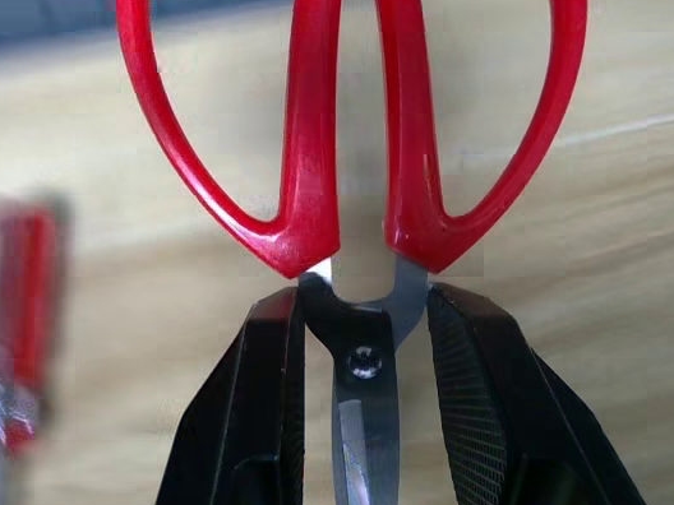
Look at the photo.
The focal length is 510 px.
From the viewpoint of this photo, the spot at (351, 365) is 9.4 cm away.
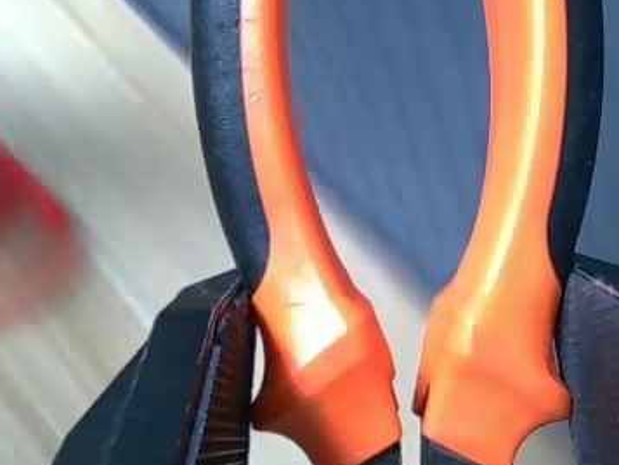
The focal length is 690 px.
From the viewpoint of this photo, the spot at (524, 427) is 8.3 cm away.
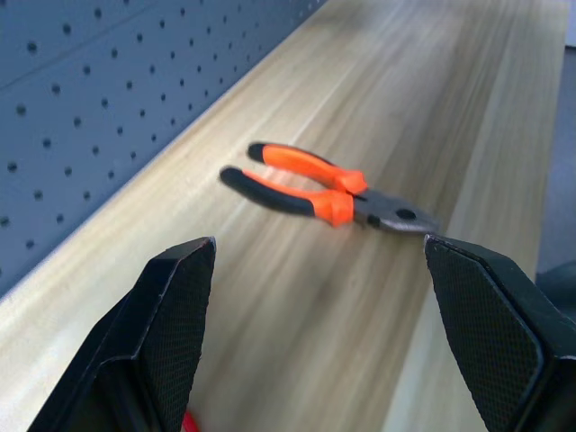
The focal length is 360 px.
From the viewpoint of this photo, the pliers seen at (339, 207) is 23.6 cm away.
